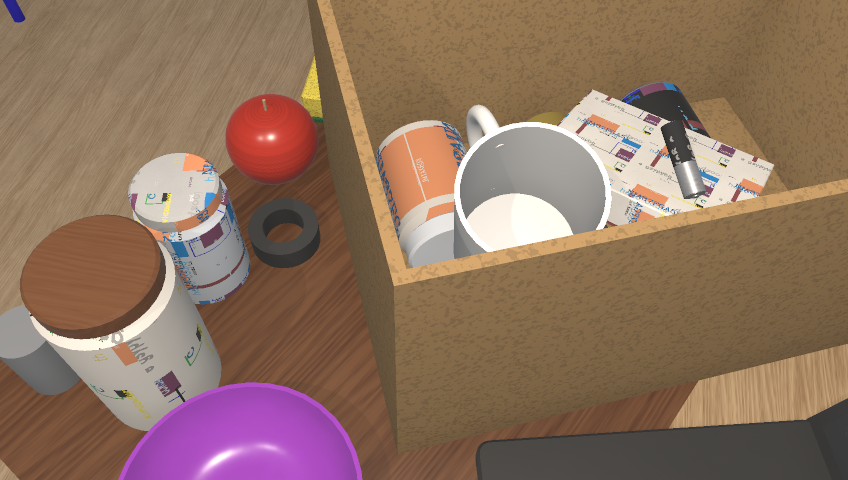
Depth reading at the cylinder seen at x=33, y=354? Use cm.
45.2cm.

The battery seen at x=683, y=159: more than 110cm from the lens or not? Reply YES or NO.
NO.

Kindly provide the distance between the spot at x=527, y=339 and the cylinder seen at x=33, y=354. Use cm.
31.0cm.

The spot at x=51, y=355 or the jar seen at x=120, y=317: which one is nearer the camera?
The jar seen at x=120, y=317.

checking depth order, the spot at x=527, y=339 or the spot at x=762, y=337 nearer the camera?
The spot at x=527, y=339.

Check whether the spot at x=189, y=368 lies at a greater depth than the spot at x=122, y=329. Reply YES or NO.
YES.

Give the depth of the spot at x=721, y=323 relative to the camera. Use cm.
43.1cm.

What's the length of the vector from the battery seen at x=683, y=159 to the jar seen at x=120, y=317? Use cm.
34.6cm.

